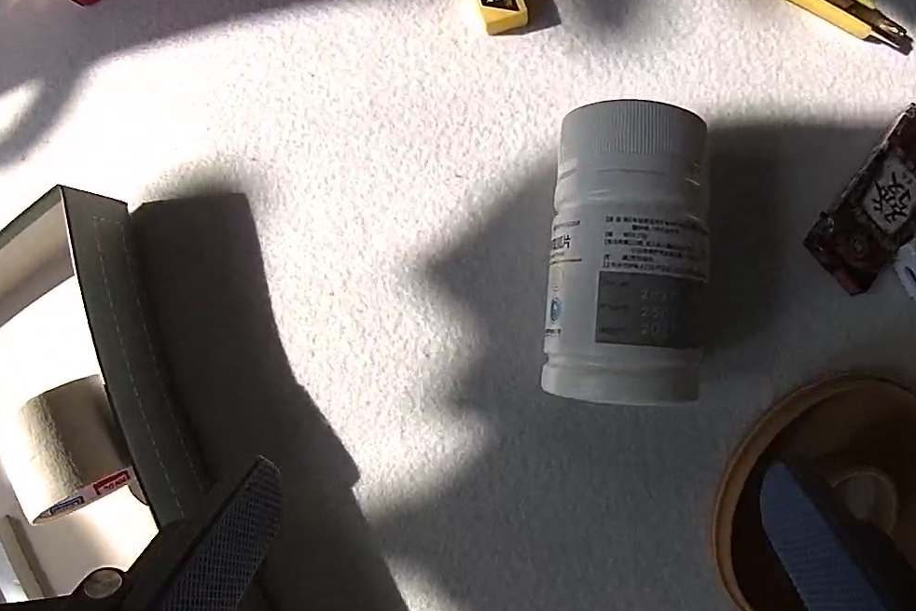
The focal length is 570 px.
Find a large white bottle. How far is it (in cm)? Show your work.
Pixel: (625, 258)
Endpoints: (619, 405), (637, 99)
Size in pixels = √((637 - 619)² + (405 - 99)²) = 307 px
Real size ≈ 6.9 cm
Depth = focal length × real size / size in pixels = 570 × 6.9 / 307 = 12.8 cm
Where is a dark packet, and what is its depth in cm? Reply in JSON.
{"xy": [881, 202], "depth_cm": 14.6}
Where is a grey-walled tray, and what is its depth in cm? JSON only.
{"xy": [135, 333], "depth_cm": 15.0}
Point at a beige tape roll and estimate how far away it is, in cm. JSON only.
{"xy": [65, 450], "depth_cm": 11.4}
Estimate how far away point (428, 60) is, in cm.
16.6
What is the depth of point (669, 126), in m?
0.125
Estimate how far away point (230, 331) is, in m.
0.165
